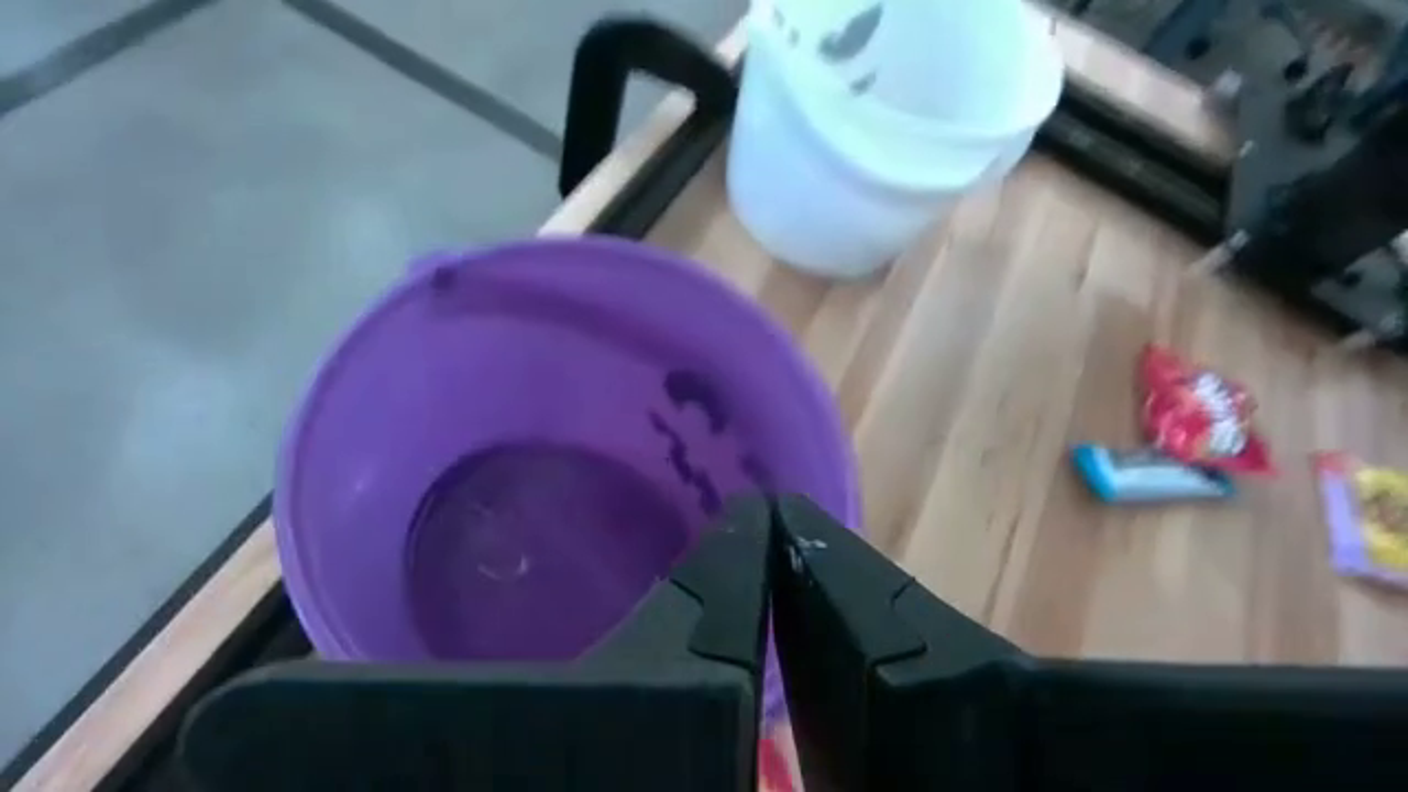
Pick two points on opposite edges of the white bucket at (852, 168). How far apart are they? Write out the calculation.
Real size ≈ 13.6 cm
Edges: (733, 141), (1030, 141)
Size in pixels = 1030 − 733 = 297 px
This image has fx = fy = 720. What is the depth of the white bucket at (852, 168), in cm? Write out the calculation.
Distance = focal length × real size ÷ size in pixels = 720 × 13.6 ÷ 297 = 33.0 cm
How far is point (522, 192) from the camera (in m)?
1.456
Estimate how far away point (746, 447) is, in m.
0.248
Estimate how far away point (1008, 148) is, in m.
0.304
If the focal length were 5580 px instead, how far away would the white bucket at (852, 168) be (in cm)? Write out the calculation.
Distance = focal length × real size ÷ size in pixels = 5580 × 13.6 ÷ 297 = 255.5 cm
